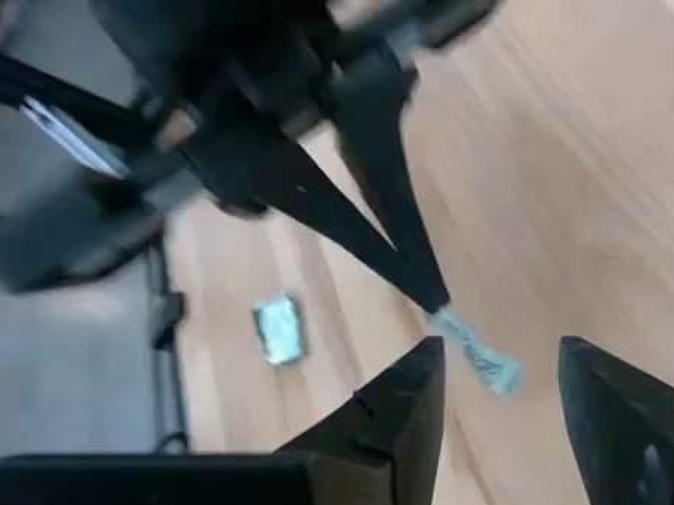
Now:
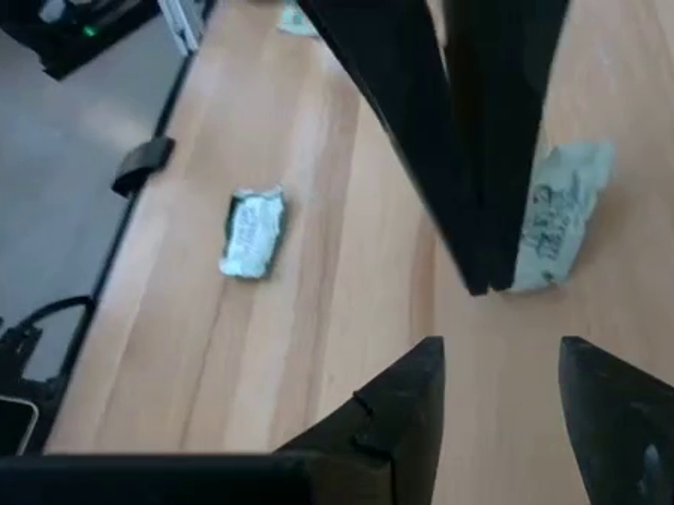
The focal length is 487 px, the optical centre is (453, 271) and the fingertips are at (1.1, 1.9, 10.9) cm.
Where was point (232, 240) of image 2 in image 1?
[268, 339]
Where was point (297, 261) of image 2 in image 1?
[319, 334]
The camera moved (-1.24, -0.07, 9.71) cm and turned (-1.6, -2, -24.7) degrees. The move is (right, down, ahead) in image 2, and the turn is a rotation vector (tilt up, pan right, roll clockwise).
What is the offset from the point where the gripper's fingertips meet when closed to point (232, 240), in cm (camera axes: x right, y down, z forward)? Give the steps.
Match in image 1: (268, 339)
Lens distortion: small
Without the rotation = (268, 339) rotated by (1.6, 2, 24.7) degrees = (279, 246)
Disparity in x = 279 - 232 = 47 px
Pixels from centre = 279 - 453 = -174 px
Depth = (focal length · move right - pixels from centre · move ahead) / disparity = (487 · (-1.24) - (-174) · 9.71) / 47 = (-603.88 - (-1689.54)) / 47 = 1085.66 / 47 = 23.1 cm
Right of the camera = (x - centre x) · depth / focal length = (232 - 453) · 23.1 / 487 = -10.5 cm
Down from the camera = (y - centre y) · depth / focal length = (240 - 271) · 23.1 / 487 = -1.5 cm
From the fingertips = (right, down, depth) - fingertips = (-10.5, -1.5, 23.1) - (1.1, 1.9, 10.9) = (-11.6, -3.4, 12.2) cm
Between the fingers? no
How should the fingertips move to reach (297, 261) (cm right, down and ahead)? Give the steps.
Match in image 1: (319, 334)
Lens distortion: small
Without the rotation = (319, 334) rotated by (1.6, 2, 24.7) degrees = (326, 263)
Disparity in x = 326 - 297 = 29 px
Pixels from centre = 326 - 453 = -127 px
Depth = (focal length · move right - pixels from centre · move ahead) / disparity = (487 · (-1.24) - (-127) · 9.71) / 29 = (-603.88 - (-1233.17)) / 29 = 629.29 / 29 = 21.7 cm
Right of the camera = (x - centre x) · depth / focal length = (297 - 453) · 21.7 / 487 = -7.0 cm
Down from the camera = (y - centre y) · depth / focal length = (261 - 271) · 21.7 / 487 = -0.4 cm
From the fingertips = (right, down, depth) - fingertips = (-7.0, -0.4, 21.7) - (1.1, 1.9, 10.9) = (-8.1, -2.3, 10.8) cm
Between the fingers? no
